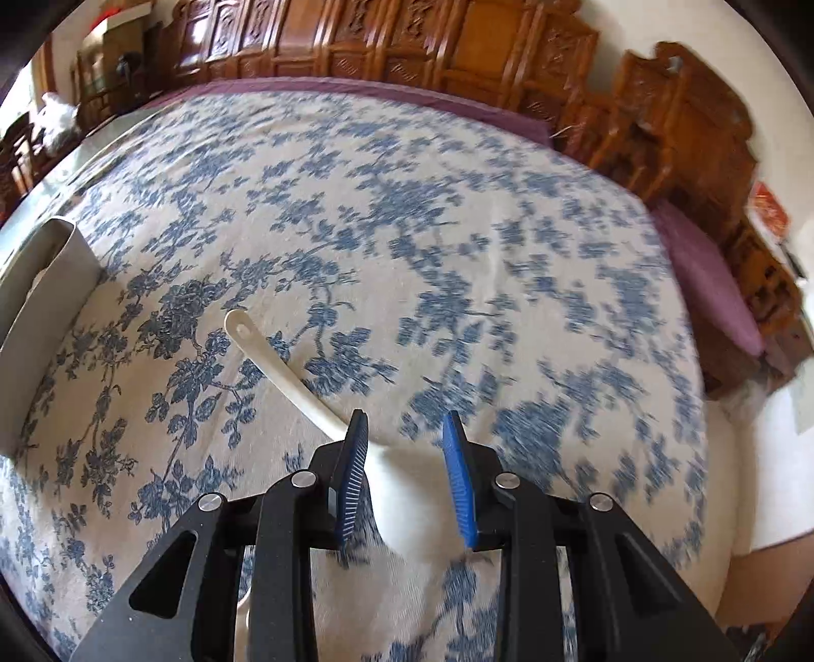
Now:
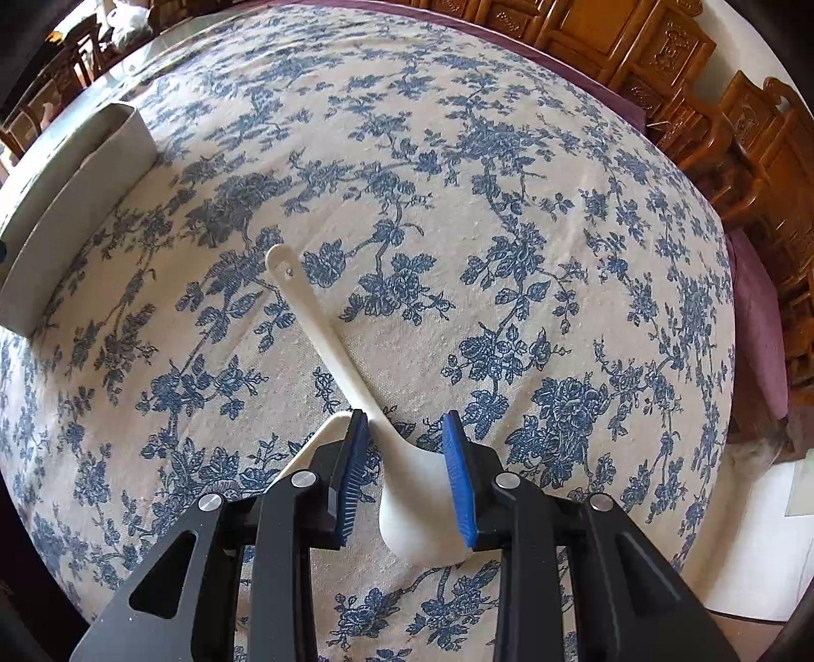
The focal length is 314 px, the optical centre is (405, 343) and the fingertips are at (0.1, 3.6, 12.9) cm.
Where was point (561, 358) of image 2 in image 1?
[510, 387]
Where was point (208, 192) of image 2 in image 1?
[154, 305]
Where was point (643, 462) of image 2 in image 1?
[622, 453]
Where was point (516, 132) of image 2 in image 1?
[423, 186]
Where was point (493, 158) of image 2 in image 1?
[405, 218]
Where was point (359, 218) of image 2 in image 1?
[293, 307]
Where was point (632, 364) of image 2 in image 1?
[581, 369]
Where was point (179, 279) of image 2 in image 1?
[143, 392]
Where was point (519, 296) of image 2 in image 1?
[455, 343]
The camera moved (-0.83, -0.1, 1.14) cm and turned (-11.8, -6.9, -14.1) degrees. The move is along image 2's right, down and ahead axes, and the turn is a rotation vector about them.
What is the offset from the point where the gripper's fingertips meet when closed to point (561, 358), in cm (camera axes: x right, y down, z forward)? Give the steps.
In image 1: (510, 387)
Lens distortion: too large to triangulate
Depth: about 15.7 cm
Right of the camera: about 8.6 cm
Down from the camera: about 0.8 cm
Offset = (right, down, depth) - fingertips = (8.6, 0.8, 15.7) - (0.1, 3.6, 12.9) = (8.5, -2.8, 2.8) cm
Between the fingers? no
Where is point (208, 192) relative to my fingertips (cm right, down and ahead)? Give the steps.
In image 1: (154, 305)
Lens distortion: too large to triangulate
Depth: about 16.0 cm
Right of the camera: about -13.0 cm
Down from the camera: about -10.0 cm
Offset = (right, down, depth) - fingertips = (-13.0, -10.0, 16.0) - (0.1, 3.6, 12.9) = (-13.1, -13.6, 3.1) cm
Between the fingers? no
